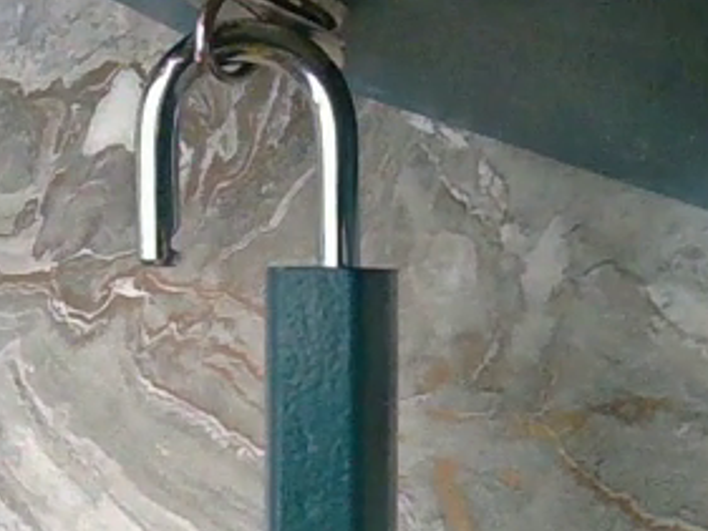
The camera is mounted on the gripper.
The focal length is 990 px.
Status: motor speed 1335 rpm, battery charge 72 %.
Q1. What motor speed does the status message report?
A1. The reported motor speed is 1335 rpm.

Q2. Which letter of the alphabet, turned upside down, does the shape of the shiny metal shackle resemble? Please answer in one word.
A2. U

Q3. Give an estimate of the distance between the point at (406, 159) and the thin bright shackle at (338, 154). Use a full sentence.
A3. The 3D distance between the point at (406, 159) and the thin bright shackle at (338, 154) comes to 1.9 inches.

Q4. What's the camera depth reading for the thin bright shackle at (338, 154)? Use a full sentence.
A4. The thin bright shackle at (338, 154) has a depth from the camera of 3.3 inches.

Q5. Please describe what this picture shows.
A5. The picture shows an open padlock with a teal body and a shiny metal shackle, linked to a metal ring, against a grey and brown marbled surface.

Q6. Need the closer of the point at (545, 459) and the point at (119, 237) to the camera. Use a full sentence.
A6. Between the point at (545, 459) and the point at (119, 237), the one that comes first in depth is the point at (545, 459).

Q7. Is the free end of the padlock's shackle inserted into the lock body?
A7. No, the free end of the shackle is outside the lock body.

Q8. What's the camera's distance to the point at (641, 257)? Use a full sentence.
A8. From the lens, the point at (641, 257) is about 4.2 inches away.

